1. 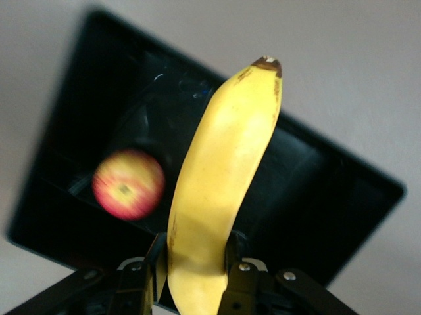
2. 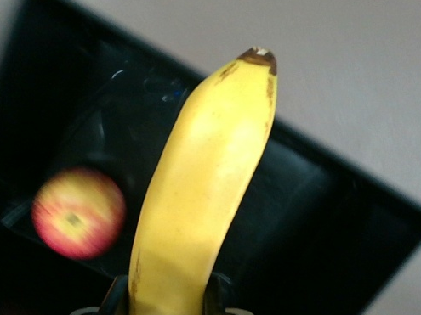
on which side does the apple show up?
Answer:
left
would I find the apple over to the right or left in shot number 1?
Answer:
left
